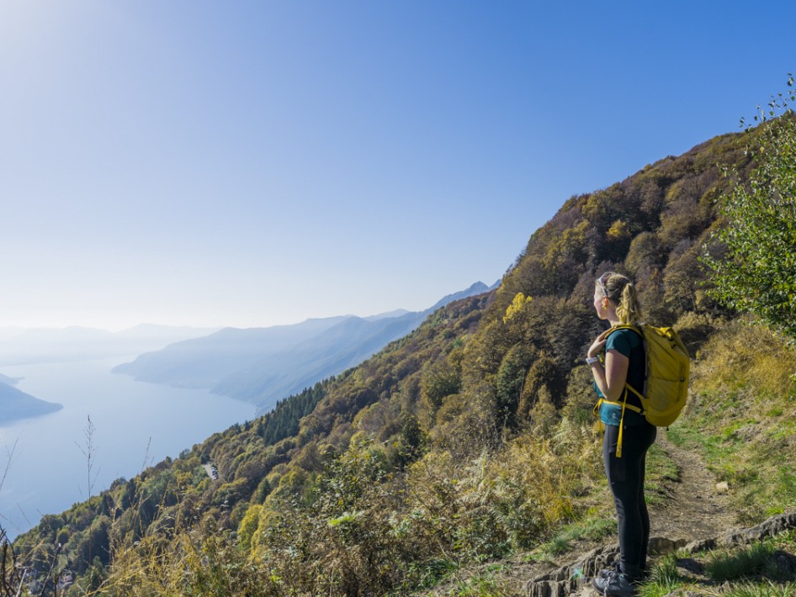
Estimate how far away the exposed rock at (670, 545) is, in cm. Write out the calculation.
Endpoints: (648, 541), (688, 541)
True span ~ 33.7 cm
Span in pixels = 688 - 648 = 40 px
Focal length ~ 440 px
Depth = focal length * true span / span in pixels = 440 * 33.7 / 40 = 370.7 cm
